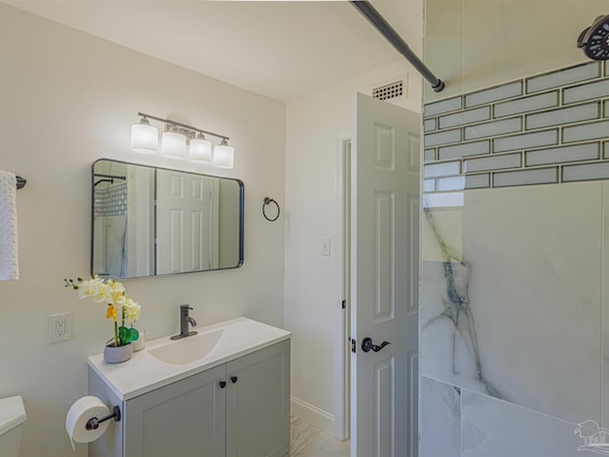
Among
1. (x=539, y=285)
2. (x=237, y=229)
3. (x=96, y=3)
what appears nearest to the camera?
(x=539, y=285)

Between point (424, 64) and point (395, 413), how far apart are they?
1495 mm

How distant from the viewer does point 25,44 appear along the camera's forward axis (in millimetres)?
1364

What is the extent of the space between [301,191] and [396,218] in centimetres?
105

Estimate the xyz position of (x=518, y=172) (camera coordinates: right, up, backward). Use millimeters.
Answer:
(571, 149, -864)

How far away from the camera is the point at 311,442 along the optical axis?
7.02 ft

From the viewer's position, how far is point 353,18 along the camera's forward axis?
1.50 meters

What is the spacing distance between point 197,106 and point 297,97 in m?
0.81

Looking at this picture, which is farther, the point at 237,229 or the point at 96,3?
the point at 237,229

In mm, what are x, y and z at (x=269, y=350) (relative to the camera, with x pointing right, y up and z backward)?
(-208, -704, -1800)

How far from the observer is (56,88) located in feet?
4.74

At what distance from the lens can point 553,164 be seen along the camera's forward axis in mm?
812

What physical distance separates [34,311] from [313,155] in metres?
1.87

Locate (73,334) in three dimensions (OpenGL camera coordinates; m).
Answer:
(-1.14, -0.52, -1.49)

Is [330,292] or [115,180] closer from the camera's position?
[115,180]

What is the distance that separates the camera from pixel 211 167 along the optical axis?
6.73 ft

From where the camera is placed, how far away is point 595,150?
76 cm

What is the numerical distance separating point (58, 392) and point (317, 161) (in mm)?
2005

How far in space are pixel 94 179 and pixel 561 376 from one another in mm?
1957

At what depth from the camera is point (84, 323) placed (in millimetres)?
1525

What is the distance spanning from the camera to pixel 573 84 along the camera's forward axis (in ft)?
2.59

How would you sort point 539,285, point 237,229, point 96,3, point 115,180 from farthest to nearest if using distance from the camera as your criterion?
1. point 237,229
2. point 115,180
3. point 96,3
4. point 539,285

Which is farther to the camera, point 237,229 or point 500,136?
point 237,229
